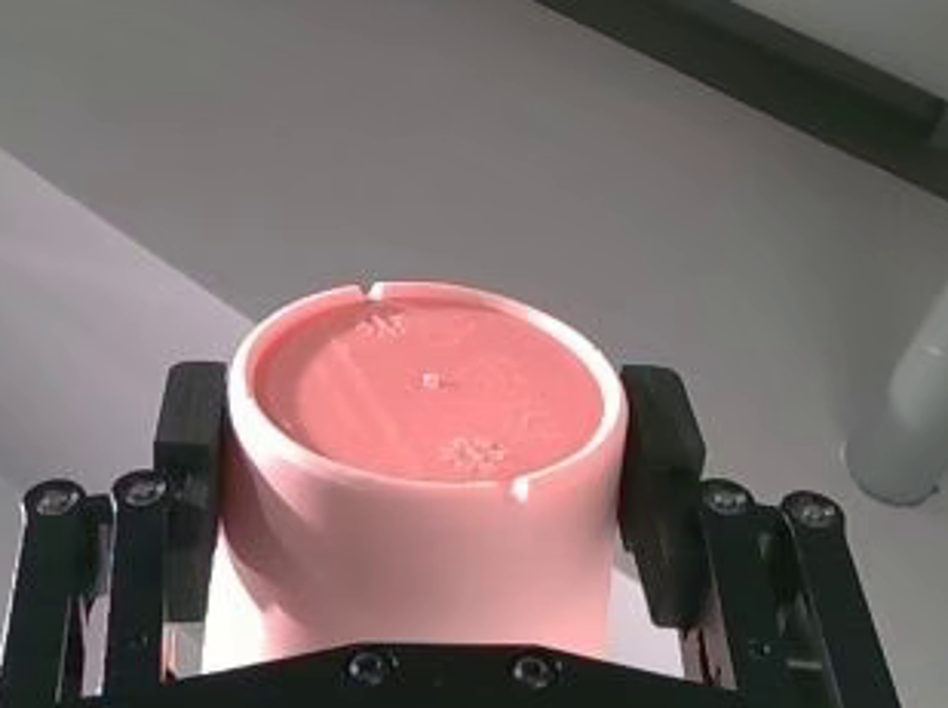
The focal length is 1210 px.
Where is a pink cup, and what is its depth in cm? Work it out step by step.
Location: (424, 427)
Edges: (227, 466), (615, 500)
Size in the image = √((615 - 227)² + (500 - 466)²) = 389 px
True size ≈ 5.1 cm
Distance from the camera = focal length × true size / size in the image = 1210 × 5.1 / 389 = 15.9 cm
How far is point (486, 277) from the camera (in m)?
0.713
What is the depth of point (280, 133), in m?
0.787
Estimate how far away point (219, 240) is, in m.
0.719
